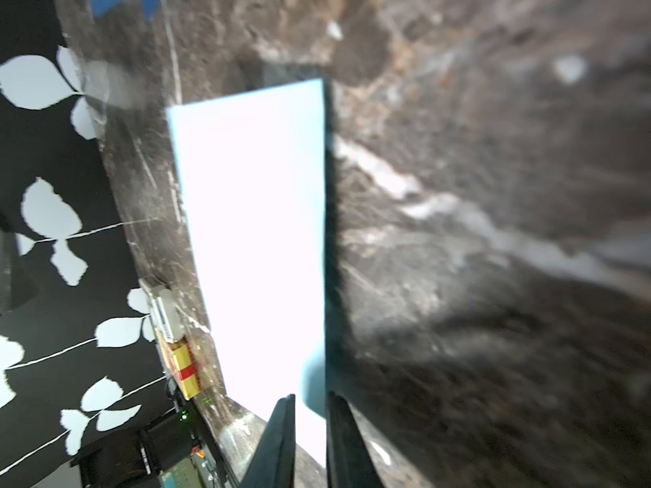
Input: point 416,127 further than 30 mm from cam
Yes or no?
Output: Yes.
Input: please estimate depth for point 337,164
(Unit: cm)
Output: 7.7 cm.
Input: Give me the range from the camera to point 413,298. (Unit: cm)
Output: 7.0 cm.
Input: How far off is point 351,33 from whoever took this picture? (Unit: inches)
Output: 2.5 in.
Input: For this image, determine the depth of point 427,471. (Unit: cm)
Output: 8.3 cm.
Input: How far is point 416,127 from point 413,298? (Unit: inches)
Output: 1.5 in.
